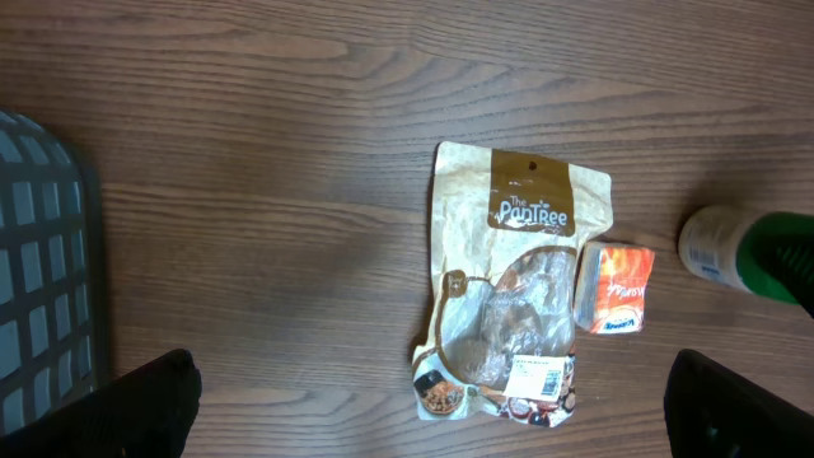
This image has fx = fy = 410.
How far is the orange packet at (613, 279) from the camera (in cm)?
34.1
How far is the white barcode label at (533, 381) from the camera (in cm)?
34.3
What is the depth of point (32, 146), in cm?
23.3
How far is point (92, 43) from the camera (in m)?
0.295
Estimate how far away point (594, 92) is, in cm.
34.2
